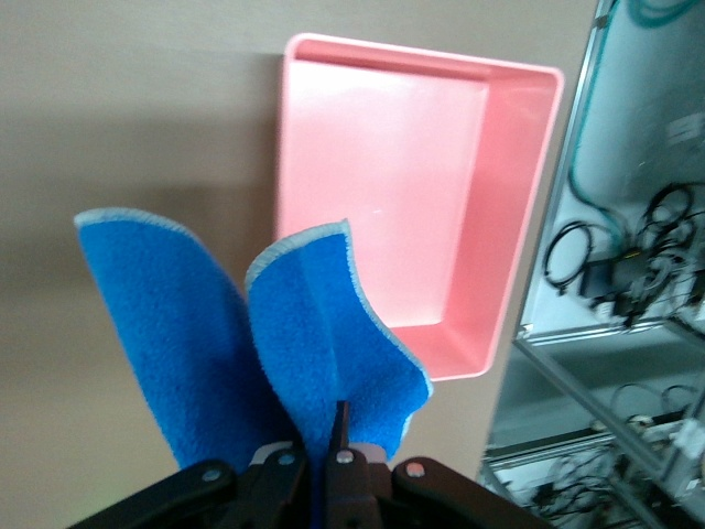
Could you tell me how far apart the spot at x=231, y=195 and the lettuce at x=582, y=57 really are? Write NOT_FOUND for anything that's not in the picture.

NOT_FOUND

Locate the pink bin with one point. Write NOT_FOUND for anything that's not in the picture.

x=441, y=187

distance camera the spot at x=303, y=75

Roughly 15.7 inches.

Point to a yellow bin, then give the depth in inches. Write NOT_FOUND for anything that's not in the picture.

NOT_FOUND

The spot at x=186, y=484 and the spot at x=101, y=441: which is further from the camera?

The spot at x=101, y=441.

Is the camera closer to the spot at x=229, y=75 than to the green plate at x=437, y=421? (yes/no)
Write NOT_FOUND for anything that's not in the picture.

NOT_FOUND

